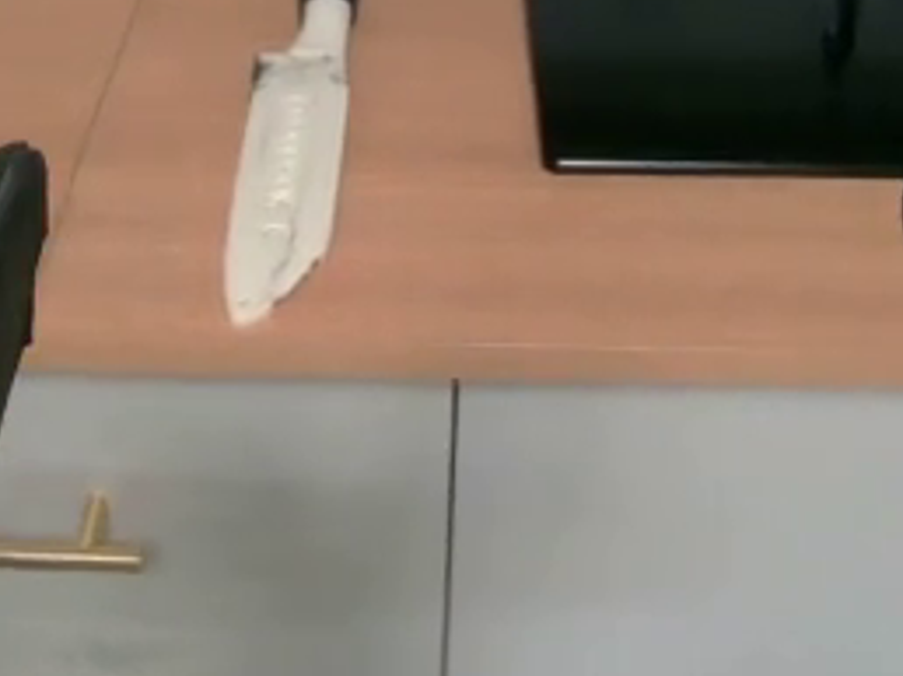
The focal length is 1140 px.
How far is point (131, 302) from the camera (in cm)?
41.6
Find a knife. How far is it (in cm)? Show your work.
Position in the image: (292, 134)
Edges: (251, 117), (345, 131)
Span in pixels = √((345 − 251)² + (131 − 117)²) = 95 px
Actual span ≈ 4.0 cm
Distance from the camera = focal length × actual span ÷ span in pixels = 1140 × 4.0 ÷ 95 = 48.0 cm
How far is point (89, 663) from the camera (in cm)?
60.8
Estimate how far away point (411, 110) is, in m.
0.496
